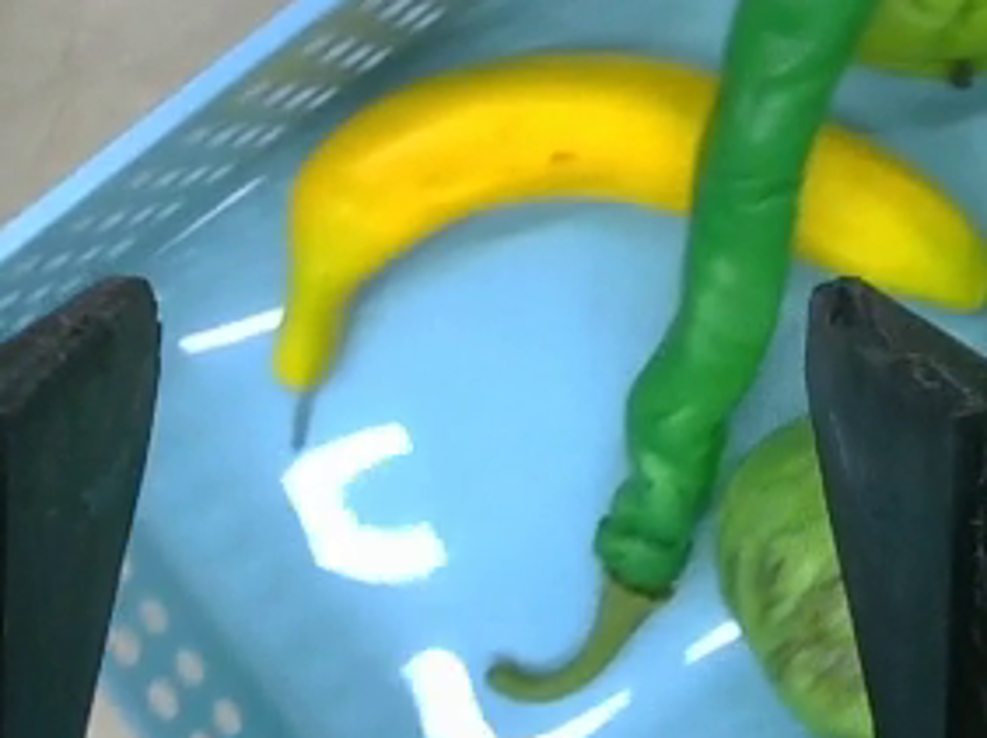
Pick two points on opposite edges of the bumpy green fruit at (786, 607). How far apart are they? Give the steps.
True size ≈ 5.6 cm
Edge pixels: (753, 448), (814, 735)
Size in pixels = √((814 − 753)² + (735 − 448)²) = 293 px
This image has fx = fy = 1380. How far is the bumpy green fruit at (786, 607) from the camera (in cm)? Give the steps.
Depth = focal length × true size ÷ size in pixels = 1380 × 5.6 ÷ 293 = 26.4 cm
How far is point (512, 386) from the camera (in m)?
0.325
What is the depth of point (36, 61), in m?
0.339
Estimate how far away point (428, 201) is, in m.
0.293
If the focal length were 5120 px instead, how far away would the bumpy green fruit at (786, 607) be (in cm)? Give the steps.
Depth = focal length × true size ÷ size in pixels = 5120 × 5.6 ÷ 293 = 97.9 cm
